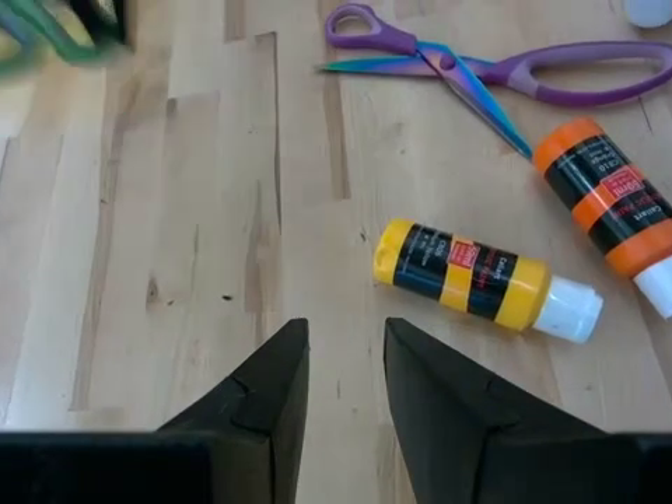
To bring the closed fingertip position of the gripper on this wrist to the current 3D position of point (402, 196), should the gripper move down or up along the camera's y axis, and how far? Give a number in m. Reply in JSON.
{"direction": "up", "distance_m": 0.052}

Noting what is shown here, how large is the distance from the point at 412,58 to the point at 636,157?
14.2 cm

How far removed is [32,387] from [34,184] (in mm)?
155

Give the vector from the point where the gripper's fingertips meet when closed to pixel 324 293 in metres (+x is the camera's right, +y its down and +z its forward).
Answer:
(-0.010, 0.003, 0.142)

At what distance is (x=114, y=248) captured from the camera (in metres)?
0.29

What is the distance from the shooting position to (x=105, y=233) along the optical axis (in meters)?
0.30

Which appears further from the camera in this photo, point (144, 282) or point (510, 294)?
point (144, 282)

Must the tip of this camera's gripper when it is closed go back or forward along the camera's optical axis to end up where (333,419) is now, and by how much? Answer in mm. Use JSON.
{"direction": "forward", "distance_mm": 115}

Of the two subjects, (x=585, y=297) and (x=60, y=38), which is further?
(x=60, y=38)

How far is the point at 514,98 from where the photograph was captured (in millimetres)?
277

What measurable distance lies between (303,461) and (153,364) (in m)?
0.10

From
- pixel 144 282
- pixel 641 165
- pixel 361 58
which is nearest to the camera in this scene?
pixel 641 165

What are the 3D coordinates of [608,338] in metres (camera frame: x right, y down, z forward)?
(0.126, 0.040, 0.217)

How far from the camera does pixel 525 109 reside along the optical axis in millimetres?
273

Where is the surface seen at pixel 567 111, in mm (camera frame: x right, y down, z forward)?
(132, -80, 267)

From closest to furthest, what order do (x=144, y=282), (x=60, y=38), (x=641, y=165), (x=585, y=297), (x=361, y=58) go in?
(x=585, y=297)
(x=641, y=165)
(x=144, y=282)
(x=361, y=58)
(x=60, y=38)

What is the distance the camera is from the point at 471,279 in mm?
208

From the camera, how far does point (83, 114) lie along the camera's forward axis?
1.133 feet

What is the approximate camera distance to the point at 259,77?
0.32 meters

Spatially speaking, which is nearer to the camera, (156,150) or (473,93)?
(473,93)

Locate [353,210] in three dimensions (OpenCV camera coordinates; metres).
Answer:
(0.010, -0.024, 0.268)

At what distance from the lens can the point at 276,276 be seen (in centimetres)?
26.0

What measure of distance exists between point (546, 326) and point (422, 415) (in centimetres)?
14.5

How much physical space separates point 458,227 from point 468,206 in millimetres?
14

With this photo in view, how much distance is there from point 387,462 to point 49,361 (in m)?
0.21

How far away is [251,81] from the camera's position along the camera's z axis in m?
0.32

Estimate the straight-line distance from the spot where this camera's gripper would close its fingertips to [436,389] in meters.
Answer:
0.04
